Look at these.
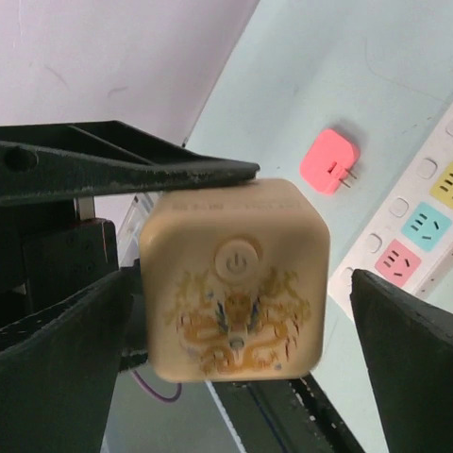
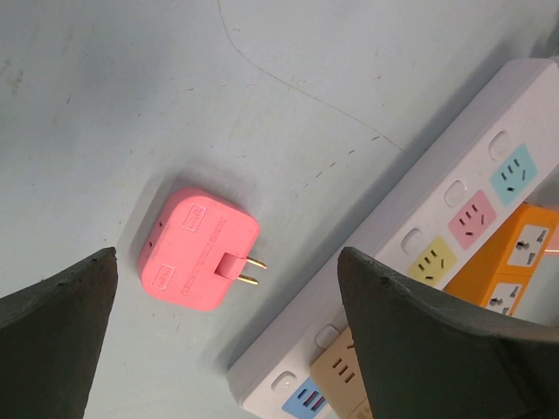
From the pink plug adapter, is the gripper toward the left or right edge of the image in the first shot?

left

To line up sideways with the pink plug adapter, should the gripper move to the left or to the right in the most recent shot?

left

